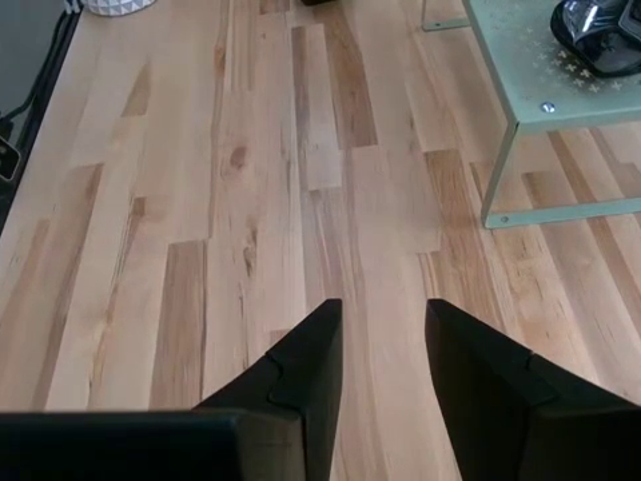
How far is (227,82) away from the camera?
1.774 ft

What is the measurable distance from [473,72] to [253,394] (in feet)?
1.718

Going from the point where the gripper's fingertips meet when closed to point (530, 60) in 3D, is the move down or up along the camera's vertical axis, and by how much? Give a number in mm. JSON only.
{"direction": "up", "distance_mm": 150}

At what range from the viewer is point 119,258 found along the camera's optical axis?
42.7 cm

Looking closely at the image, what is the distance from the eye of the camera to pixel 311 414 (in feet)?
0.210

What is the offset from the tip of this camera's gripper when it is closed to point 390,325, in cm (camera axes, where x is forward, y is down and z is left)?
(25.1, 5.2, -4.1)

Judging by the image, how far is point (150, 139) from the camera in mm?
505

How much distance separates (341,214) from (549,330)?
208 millimetres

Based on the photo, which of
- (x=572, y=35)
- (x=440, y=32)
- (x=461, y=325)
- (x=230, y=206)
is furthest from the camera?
(x=440, y=32)

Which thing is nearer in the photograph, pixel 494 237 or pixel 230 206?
pixel 494 237

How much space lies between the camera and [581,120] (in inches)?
10.90

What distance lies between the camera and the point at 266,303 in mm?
383

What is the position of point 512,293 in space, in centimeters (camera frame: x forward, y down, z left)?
(35.8, 4.5, -16.3)

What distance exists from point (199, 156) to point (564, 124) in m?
0.357

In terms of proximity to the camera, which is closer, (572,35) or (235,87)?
(572,35)

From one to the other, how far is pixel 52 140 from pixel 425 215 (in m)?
0.438

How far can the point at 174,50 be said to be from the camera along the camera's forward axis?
0.587m

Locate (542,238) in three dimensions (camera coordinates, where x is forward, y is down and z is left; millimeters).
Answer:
(380, -2, -201)

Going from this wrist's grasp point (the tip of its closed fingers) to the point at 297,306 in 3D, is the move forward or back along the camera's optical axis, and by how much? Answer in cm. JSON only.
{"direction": "forward", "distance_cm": 27.0}

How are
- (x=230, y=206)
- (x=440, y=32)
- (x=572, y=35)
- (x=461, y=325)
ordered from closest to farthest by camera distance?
(x=461, y=325) → (x=572, y=35) → (x=230, y=206) → (x=440, y=32)

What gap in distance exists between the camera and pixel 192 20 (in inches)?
24.26

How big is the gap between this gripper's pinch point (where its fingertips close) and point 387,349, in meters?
0.253

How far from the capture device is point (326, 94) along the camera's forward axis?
19.99 inches

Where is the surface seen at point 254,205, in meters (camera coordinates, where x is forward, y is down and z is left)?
(0.440, -0.035, 0.065)

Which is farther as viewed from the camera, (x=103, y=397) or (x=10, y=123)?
(x=10, y=123)

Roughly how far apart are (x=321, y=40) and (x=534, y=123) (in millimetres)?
362

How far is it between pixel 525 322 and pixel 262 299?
0.223 m
